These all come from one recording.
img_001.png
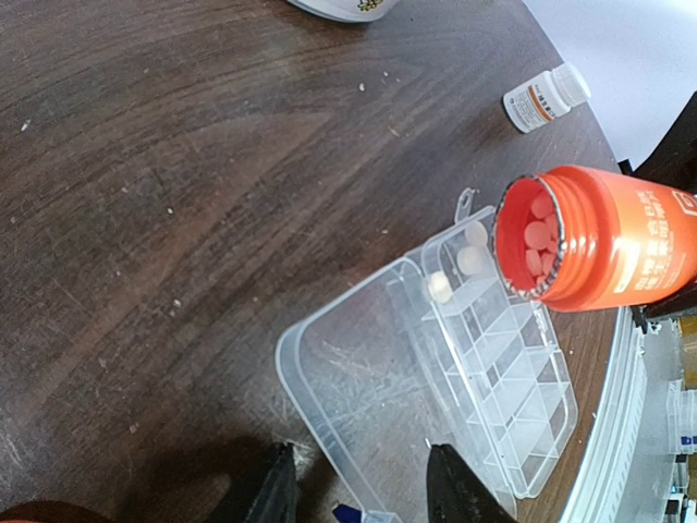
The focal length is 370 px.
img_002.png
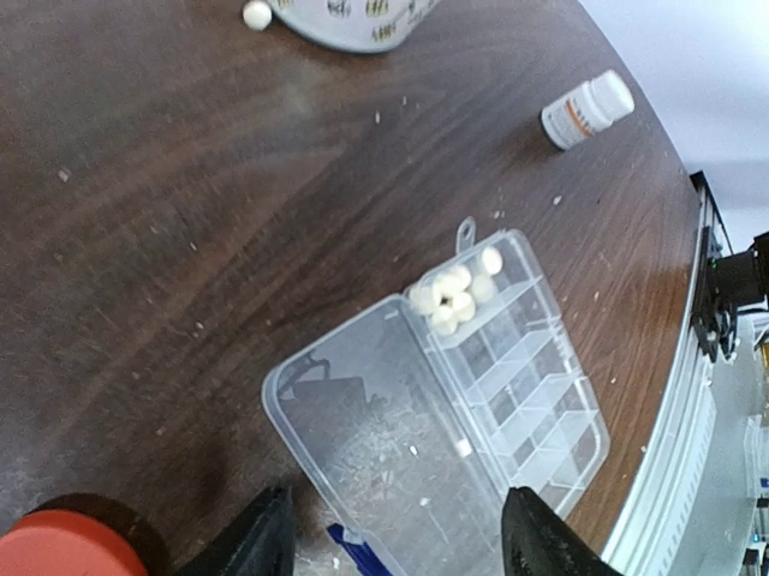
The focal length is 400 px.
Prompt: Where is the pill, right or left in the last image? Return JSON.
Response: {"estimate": "left"}

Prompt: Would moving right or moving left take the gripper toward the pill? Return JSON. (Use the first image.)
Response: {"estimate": "right"}

